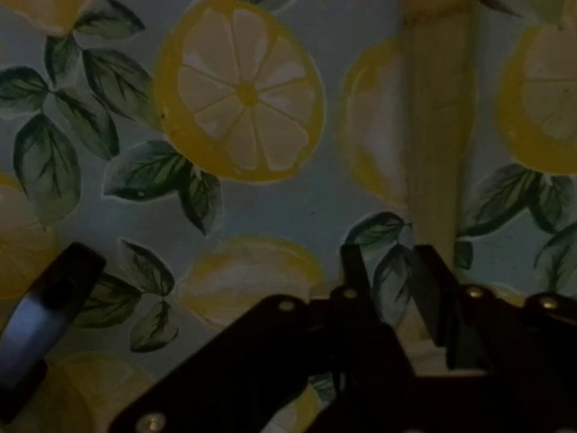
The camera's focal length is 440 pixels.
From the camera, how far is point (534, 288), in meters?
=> Maybe 0.227m.
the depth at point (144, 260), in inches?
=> Maybe 9.4in.
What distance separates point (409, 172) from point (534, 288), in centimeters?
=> ~9.6cm
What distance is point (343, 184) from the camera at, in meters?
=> 0.211m, roughly.
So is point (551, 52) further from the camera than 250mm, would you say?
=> No
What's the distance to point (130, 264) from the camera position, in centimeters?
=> Around 24.0cm.
